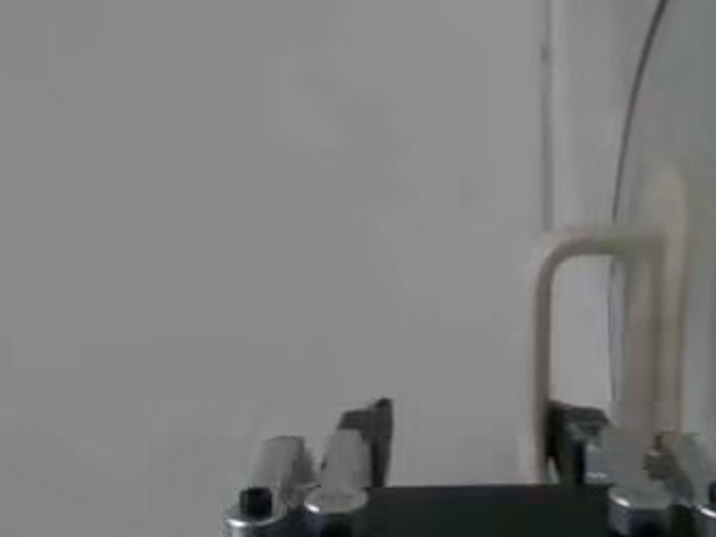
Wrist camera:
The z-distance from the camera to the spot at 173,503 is 596 mm.
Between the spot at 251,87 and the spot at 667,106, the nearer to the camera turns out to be the spot at 667,106.
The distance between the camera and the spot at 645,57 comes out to 305 mm.
